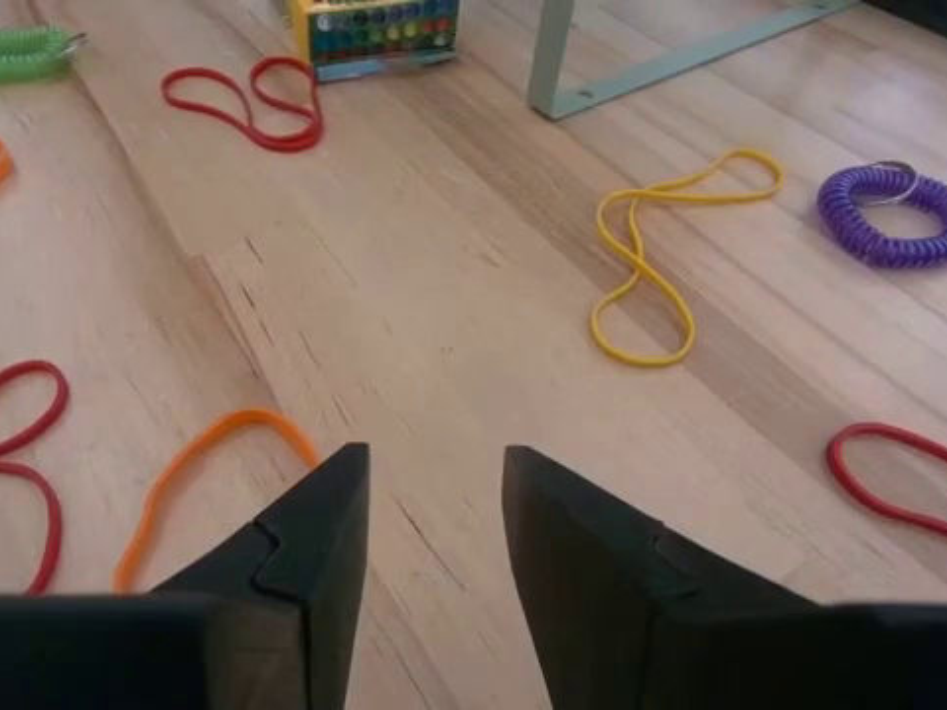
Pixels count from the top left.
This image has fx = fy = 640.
Suppose the purple coil @ [886, 253] is moved to where the green coil @ [8, 56] now sits. Which way does it go in the image, right or left?
left
Sliding the purple coil @ [886, 253] straight sideways in the image until it meets the green coil @ [8, 56], which direction would it travel: left or right?
left
